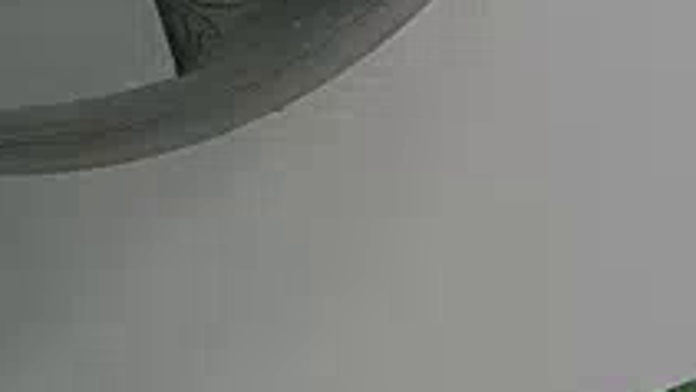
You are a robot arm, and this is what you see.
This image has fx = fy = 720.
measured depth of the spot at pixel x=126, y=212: 27.2 cm
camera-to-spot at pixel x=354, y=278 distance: 26.8 cm
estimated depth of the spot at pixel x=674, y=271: 25.8 cm
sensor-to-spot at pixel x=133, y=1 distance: 26.3 cm
